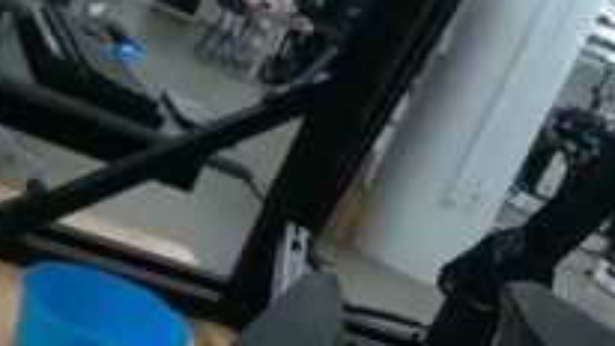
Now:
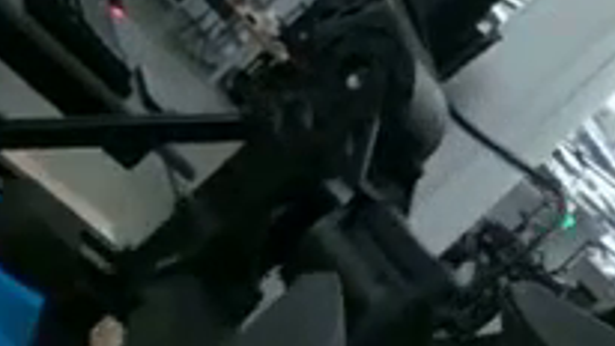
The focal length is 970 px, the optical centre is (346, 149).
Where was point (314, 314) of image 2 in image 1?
on the gripper
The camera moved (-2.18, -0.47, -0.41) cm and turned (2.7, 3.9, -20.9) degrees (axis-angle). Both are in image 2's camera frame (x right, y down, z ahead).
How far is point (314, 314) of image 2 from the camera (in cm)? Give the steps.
In image 1: it moves with the camera, so can't triangulate
Depth ≈ 9.3 cm
